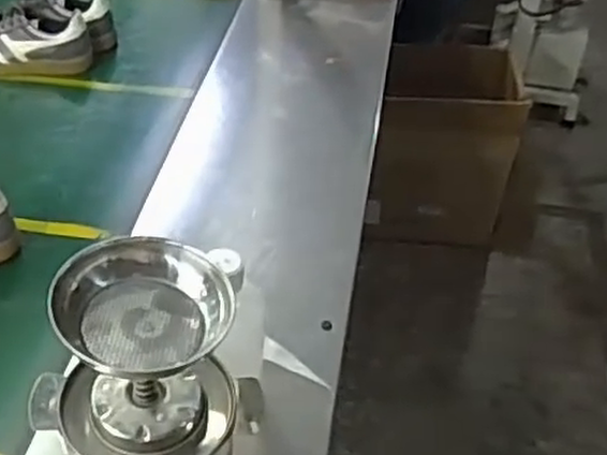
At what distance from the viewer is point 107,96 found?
126.1cm

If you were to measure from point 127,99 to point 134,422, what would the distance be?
30.61 inches

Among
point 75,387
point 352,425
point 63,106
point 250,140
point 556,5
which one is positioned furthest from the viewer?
point 556,5

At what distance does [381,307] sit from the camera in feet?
6.254

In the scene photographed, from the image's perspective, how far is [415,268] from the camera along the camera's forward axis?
196.4 cm

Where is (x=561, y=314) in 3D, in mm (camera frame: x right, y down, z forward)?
(588, 206, 1940)

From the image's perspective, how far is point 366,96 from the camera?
1.216 meters

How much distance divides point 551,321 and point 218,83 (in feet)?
3.569

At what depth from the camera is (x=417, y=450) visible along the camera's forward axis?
1.620 m

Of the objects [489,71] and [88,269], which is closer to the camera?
[88,269]

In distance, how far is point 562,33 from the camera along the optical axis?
2.617 m

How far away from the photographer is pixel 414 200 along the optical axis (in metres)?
1.973

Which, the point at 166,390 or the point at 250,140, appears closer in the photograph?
the point at 166,390

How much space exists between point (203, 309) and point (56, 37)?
2.792ft

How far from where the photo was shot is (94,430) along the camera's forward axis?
1.947 feet

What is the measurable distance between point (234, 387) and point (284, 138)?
21.78 inches

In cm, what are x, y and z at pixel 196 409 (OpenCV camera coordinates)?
(-8.2, 13.9, 59.2)

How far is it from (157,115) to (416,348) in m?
0.936

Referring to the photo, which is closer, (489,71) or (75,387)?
(75,387)

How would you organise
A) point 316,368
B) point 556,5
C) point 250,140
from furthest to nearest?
1. point 556,5
2. point 250,140
3. point 316,368

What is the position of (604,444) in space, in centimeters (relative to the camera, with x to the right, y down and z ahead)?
(59.2, 43.7, 167.6)

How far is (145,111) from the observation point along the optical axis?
47.86 inches

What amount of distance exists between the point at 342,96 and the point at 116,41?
44.4cm
